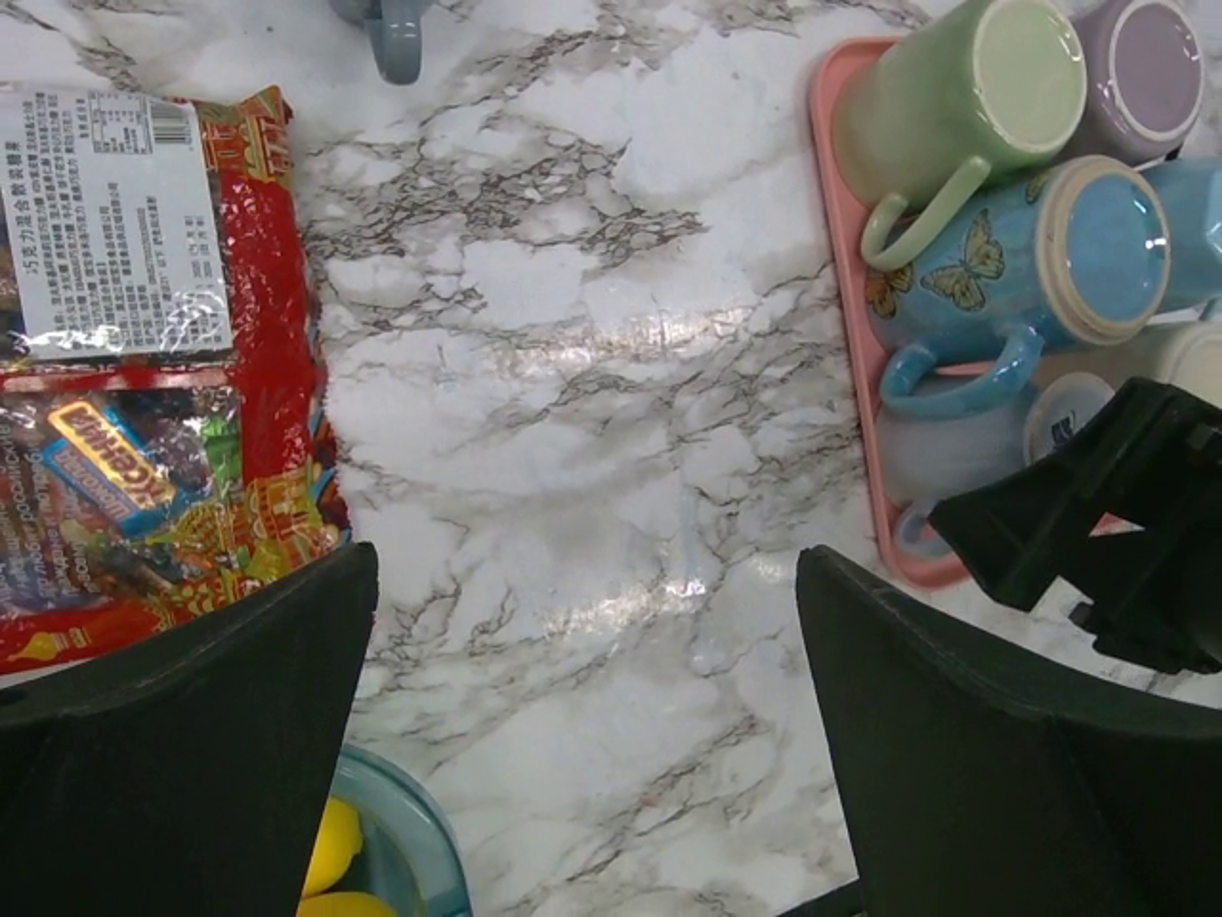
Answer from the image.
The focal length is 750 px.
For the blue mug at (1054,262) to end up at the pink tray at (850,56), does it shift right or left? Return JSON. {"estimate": "left"}
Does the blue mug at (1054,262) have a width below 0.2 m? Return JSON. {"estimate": true}
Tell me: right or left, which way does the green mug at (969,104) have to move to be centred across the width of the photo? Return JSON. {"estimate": "left"}
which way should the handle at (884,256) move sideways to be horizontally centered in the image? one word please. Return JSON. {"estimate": "left"}
